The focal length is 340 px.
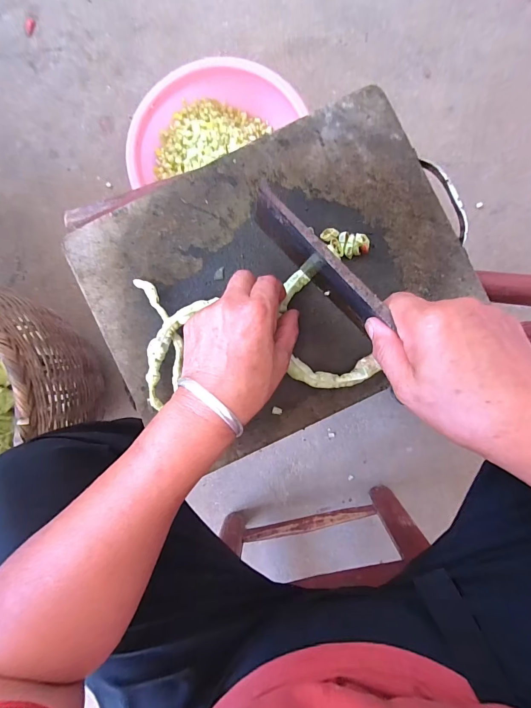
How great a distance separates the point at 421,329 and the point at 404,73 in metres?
0.767

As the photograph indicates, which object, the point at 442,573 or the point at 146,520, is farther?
the point at 442,573

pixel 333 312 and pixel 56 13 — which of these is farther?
pixel 56 13

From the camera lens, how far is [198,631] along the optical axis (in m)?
0.326

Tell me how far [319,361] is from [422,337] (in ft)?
0.452

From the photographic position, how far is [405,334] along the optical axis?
0.702 feet

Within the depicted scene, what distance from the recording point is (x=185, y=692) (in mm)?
300

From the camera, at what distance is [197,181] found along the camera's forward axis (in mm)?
340

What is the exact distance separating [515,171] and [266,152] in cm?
63.7

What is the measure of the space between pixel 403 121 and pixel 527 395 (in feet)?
2.409

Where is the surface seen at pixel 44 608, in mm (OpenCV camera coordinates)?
(-135, 155, 208)

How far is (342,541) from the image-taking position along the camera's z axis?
0.746 metres

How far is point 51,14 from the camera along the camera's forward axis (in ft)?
2.349

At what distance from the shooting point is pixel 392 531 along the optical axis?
1.946 ft

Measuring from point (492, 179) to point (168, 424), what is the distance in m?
0.802

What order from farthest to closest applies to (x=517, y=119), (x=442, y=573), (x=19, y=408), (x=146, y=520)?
(x=517, y=119)
(x=19, y=408)
(x=442, y=573)
(x=146, y=520)

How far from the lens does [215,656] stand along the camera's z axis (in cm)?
32.1

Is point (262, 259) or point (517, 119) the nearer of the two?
point (262, 259)

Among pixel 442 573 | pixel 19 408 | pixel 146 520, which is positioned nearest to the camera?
pixel 146 520

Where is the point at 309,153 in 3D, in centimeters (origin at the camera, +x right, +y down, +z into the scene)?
(4.3, -19.9, 33.7)

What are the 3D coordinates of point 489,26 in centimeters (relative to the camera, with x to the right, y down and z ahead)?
(44.7, -65.6, 68.0)

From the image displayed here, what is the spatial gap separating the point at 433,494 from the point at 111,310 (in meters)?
0.725

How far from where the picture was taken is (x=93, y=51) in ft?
2.356
